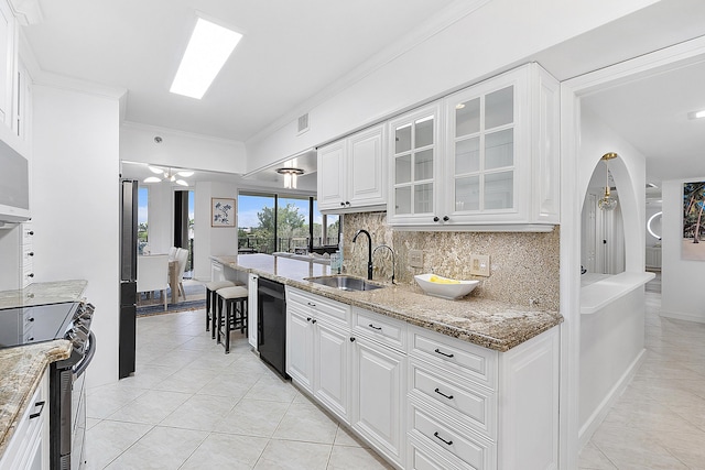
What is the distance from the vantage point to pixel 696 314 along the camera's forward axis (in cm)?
503

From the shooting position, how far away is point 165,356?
11.5ft

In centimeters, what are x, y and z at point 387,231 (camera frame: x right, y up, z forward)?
(31, 3, 296)

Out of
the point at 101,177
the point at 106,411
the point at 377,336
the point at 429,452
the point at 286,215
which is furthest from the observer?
the point at 286,215

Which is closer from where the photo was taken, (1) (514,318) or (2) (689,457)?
(1) (514,318)

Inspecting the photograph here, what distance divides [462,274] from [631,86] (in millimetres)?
1416

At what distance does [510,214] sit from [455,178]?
0.39 metres

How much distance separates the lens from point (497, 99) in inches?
70.1

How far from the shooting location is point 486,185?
5.95ft

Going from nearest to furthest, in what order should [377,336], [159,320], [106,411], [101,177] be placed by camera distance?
[377,336] → [106,411] → [101,177] → [159,320]

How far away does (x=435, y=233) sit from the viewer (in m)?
2.49

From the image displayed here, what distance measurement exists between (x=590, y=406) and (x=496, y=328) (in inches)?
58.8

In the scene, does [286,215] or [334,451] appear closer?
[334,451]

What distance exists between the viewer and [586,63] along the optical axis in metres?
1.64

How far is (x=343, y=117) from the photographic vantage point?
9.46ft

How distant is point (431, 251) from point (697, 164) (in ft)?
13.0

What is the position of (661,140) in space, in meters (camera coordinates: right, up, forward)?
(2.75, 0.84, 2.99)

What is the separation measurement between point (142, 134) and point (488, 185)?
4060 millimetres

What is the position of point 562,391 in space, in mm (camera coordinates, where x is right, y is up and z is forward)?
(1126, -839, 1800)

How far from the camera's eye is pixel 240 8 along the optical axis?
6.34 ft

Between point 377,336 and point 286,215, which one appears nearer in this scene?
point 377,336

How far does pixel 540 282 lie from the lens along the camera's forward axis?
189cm

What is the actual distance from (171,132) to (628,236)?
540cm
